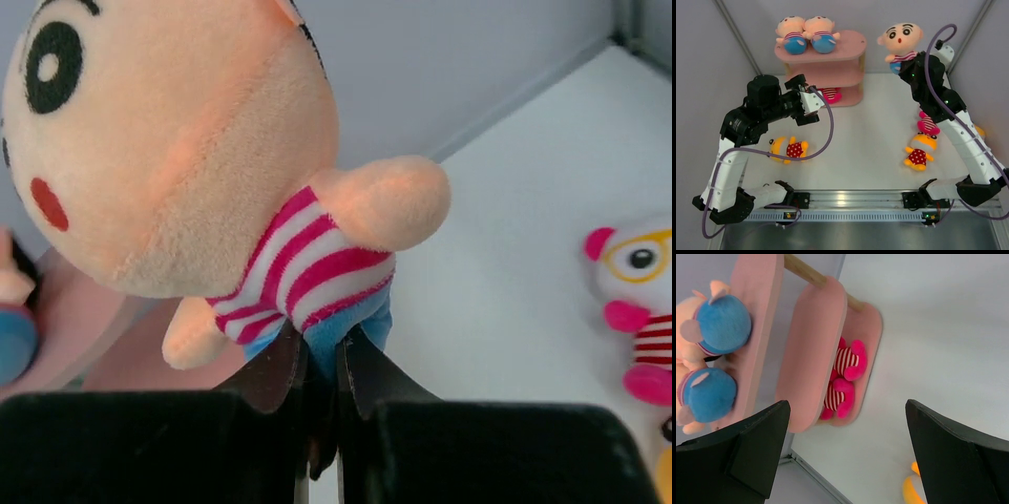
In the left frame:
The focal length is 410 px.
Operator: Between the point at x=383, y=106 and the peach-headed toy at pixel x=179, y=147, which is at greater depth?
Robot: the point at x=383, y=106
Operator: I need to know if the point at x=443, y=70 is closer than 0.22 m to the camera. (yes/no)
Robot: no
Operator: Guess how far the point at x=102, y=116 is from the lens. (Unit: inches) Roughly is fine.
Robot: 4 in
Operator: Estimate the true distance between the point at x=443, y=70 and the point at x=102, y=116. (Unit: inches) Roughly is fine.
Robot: 21 in
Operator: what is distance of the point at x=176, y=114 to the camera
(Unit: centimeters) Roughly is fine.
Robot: 10 cm
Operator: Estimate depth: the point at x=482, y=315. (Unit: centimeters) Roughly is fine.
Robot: 52 cm
